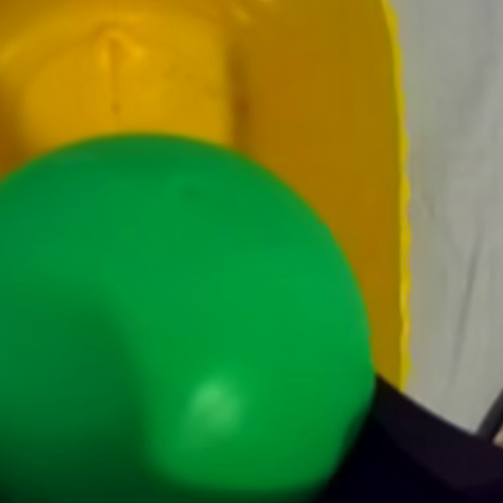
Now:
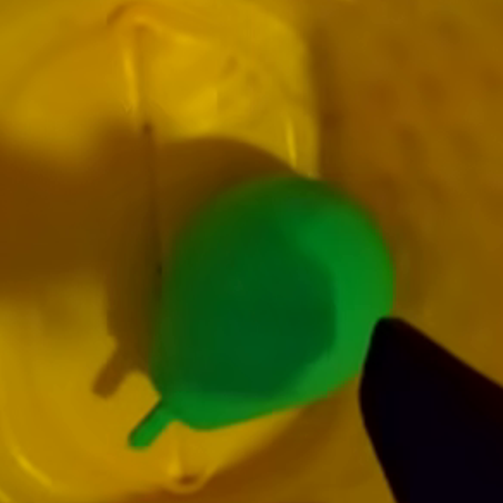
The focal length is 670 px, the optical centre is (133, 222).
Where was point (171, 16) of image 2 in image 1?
[132, 38]
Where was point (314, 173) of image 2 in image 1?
[227, 148]
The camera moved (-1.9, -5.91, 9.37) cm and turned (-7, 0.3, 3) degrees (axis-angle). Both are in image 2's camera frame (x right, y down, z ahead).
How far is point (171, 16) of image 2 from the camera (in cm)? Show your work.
Same point in image 1: (132, 38)
Lens distortion: too large to triangulate
Depth ≈ 19.5 cm
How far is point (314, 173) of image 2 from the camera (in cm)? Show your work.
Same point in image 1: (227, 148)
Lens distortion: too large to triangulate
Depth ≈ 21.1 cm
